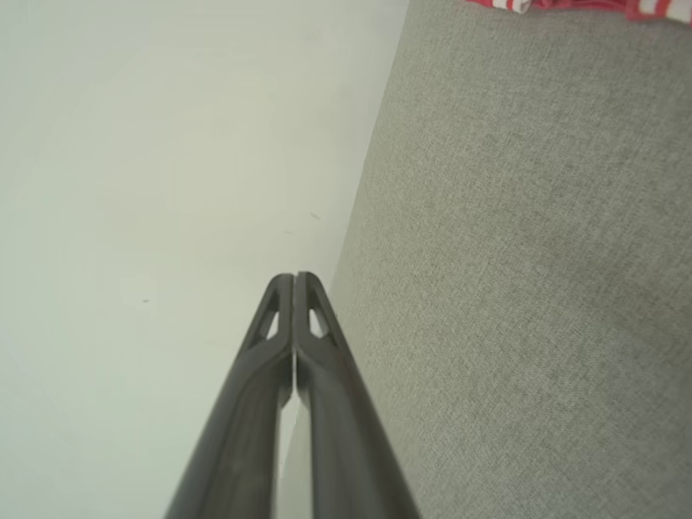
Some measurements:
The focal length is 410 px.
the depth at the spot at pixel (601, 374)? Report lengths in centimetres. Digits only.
15.2
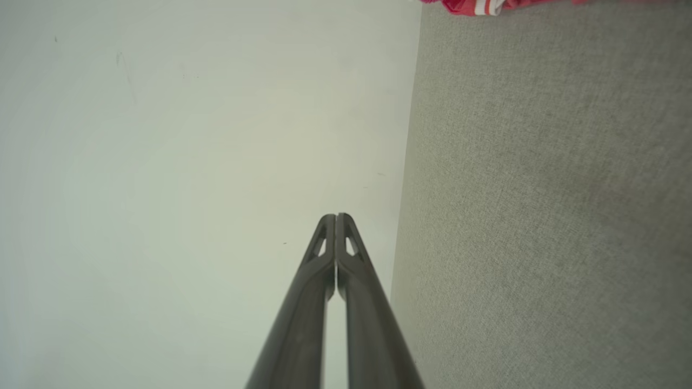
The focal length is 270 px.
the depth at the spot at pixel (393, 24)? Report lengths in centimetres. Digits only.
49.4
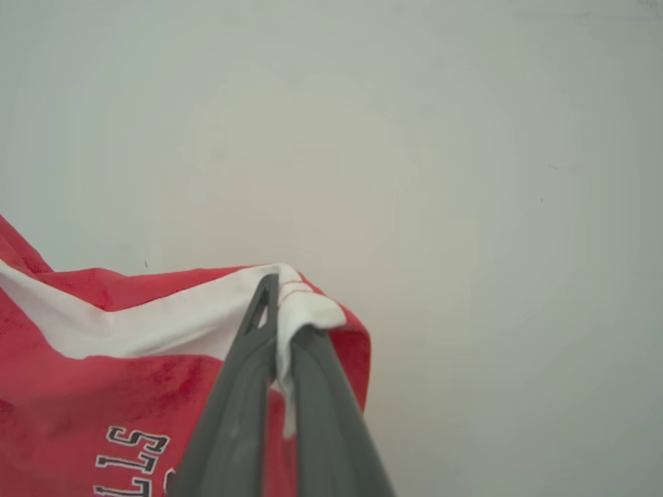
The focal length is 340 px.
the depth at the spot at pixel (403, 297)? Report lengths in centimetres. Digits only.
35.0
